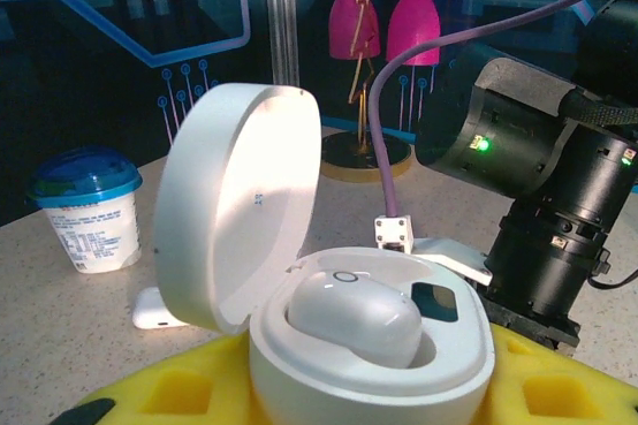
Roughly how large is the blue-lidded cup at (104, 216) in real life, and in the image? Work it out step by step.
Real span: about 13.0 cm
Endpoints: (62, 153), (135, 262)
Apparent span = sqrt((135 - 62)^2 + (262 - 153)^2) = 131 px
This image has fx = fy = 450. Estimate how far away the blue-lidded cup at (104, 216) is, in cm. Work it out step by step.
Distance from the camera = focal length * real span / apparent span = 450 * 13.0 / 131 = 44.7 cm
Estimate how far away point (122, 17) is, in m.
0.613
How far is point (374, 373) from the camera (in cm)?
6.3
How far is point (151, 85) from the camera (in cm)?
67.7
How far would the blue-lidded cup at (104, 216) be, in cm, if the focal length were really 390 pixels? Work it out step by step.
Distance from the camera = focal length * real span / apparent span = 390 * 13.0 / 131 = 38.7 cm
